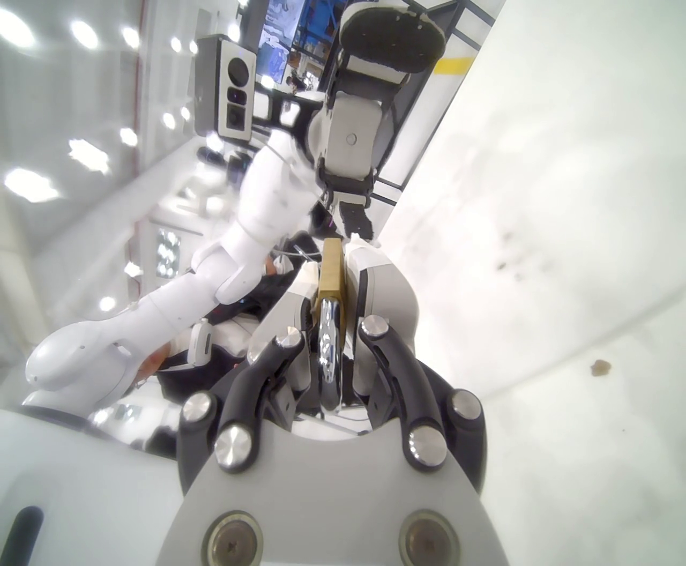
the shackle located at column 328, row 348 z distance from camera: 8.7 cm.
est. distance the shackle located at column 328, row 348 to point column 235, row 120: 19.1 cm.
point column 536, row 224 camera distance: 25.1 cm.
